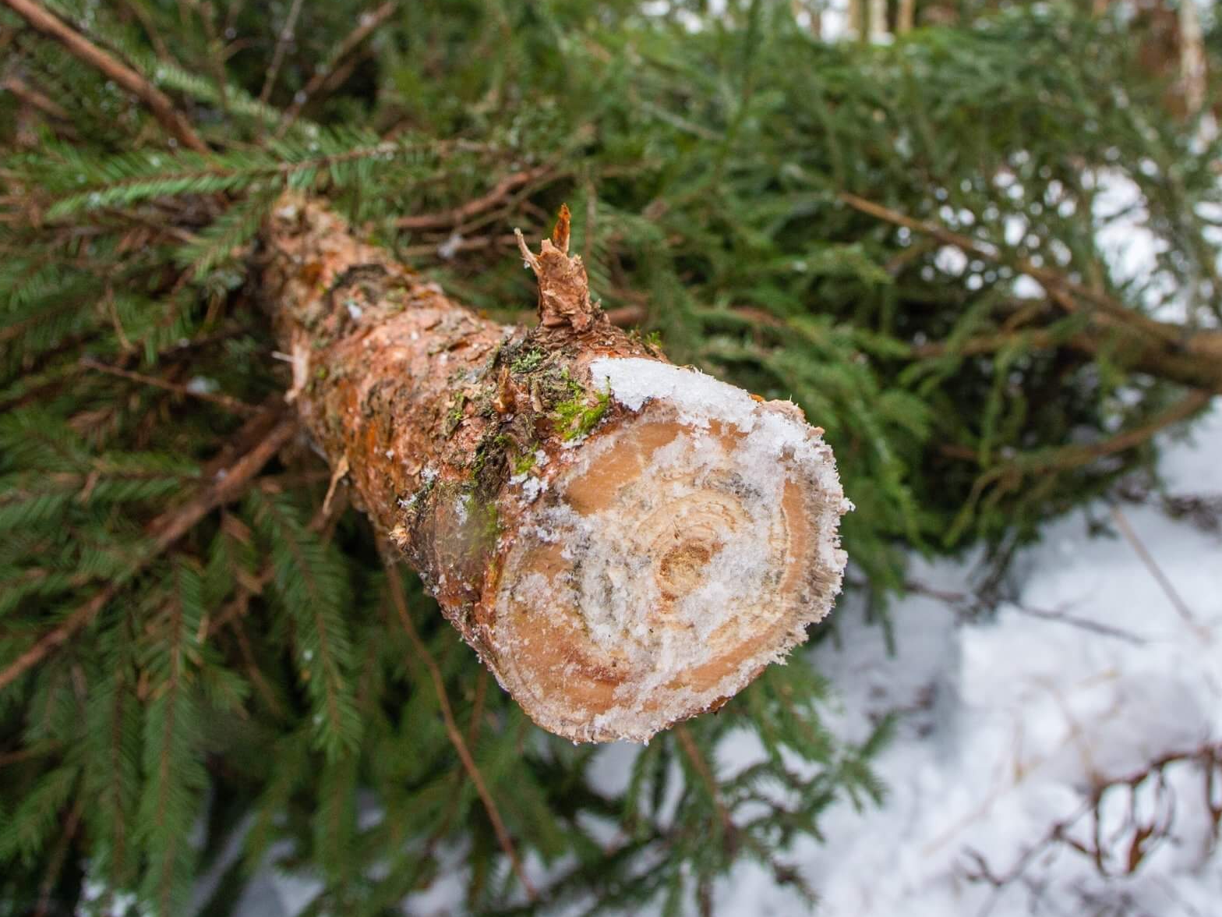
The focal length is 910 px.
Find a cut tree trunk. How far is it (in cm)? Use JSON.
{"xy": [558, 483], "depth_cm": 30.6}
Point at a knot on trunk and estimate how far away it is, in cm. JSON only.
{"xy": [559, 277], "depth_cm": 34.0}
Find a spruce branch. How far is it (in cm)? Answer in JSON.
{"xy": [82, 617], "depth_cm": 58.1}
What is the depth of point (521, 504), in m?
0.307
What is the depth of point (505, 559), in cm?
30.8
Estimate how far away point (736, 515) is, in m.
0.323
